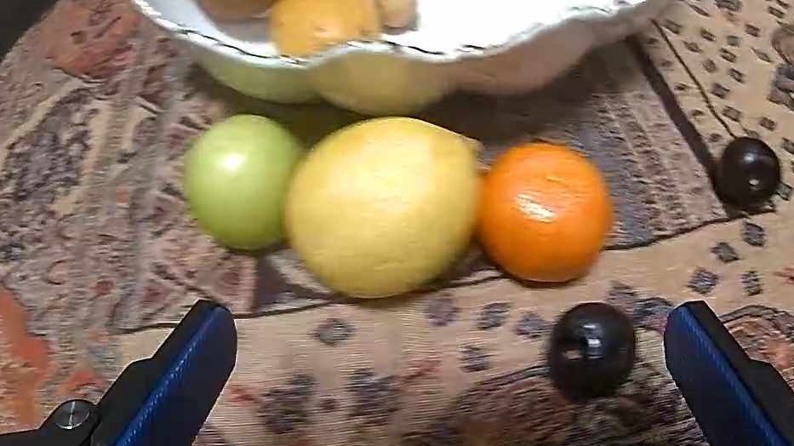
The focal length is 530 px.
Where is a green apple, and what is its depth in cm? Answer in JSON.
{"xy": [242, 179], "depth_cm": 16.5}
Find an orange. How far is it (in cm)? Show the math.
Pixel: (543, 212)
Opposite edges: (538, 283), (552, 143)
Size in pixels = √((552 − 538)² + (283 − 143)²) = 141 px
True size ≈ 4.5 cm
Depth = focal length × true size ÷ size in pixels = 530 × 4.5 ÷ 141 = 16.9 cm
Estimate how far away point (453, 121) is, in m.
0.222
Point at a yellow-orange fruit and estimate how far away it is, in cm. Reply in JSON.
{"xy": [324, 17], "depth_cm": 20.7}
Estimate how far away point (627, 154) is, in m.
0.205
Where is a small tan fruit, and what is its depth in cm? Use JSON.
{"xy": [395, 5], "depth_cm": 23.9}
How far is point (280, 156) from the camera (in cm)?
17.3
